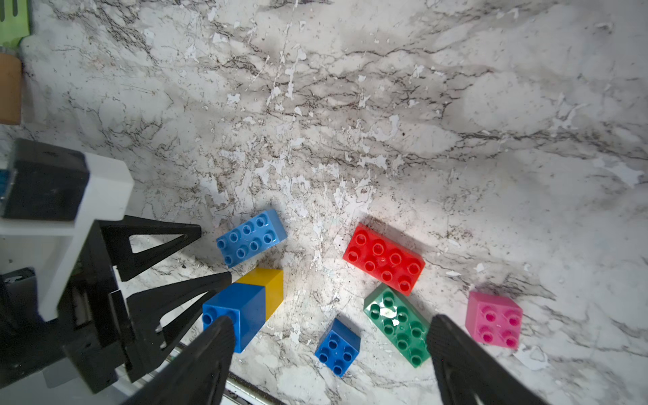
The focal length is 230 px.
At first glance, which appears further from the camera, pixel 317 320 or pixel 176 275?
pixel 176 275

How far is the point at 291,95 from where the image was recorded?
0.733ft

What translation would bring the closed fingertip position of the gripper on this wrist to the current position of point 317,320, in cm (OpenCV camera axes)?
(-0.8, 6.4, 13.9)

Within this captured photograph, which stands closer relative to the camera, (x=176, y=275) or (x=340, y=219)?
(x=340, y=219)

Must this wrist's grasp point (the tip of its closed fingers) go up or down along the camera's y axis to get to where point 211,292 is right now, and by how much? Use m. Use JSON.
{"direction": "down", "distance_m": 0.024}

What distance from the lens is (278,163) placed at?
23.1 cm

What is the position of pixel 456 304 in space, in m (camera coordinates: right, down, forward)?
(0.118, 0.086, 0.204)

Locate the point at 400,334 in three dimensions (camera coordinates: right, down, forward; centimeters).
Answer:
(6.6, 10.9, 19.8)

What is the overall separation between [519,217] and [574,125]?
0.252ft

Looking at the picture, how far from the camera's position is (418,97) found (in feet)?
0.653

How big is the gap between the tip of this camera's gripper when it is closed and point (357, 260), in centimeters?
11.0

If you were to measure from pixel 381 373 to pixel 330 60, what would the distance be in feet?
0.936

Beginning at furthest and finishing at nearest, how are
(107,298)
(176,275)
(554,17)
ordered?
(176,275) > (554,17) > (107,298)

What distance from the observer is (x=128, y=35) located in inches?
10.21

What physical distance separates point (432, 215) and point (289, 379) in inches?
8.65

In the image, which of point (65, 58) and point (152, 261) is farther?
point (65, 58)

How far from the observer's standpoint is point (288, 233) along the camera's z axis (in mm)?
234

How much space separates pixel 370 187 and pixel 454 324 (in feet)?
0.451

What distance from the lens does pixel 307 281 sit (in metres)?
0.233

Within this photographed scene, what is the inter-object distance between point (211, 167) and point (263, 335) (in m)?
0.181

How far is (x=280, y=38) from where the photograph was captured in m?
0.222

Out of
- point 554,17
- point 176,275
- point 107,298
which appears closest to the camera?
point 107,298

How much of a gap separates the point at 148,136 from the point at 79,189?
0.184 metres

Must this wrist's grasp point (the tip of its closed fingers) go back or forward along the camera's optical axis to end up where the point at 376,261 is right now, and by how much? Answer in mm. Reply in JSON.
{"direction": "forward", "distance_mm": 103}

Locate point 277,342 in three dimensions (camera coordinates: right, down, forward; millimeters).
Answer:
(-51, 143, 245)

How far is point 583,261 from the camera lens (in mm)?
182

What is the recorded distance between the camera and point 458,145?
7.67 inches
